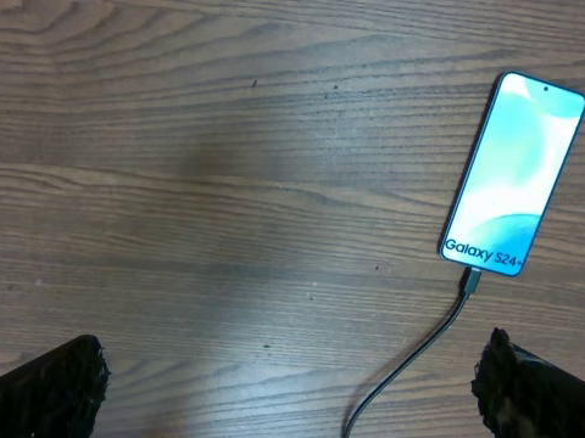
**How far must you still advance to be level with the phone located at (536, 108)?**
It's 24.8 cm.

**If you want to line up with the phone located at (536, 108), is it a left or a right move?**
For the phone located at (536, 108), it's right.

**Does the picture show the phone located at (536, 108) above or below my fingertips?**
The phone located at (536, 108) appears above the fingertips in the picture.

